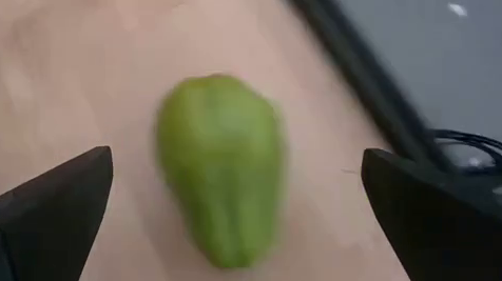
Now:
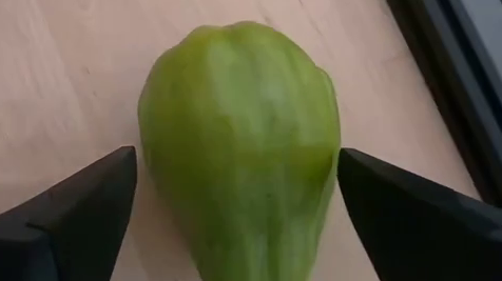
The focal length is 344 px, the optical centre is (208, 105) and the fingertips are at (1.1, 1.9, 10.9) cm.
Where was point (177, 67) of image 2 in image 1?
[172, 106]
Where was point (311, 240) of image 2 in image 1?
[267, 211]
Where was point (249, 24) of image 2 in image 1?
[217, 75]
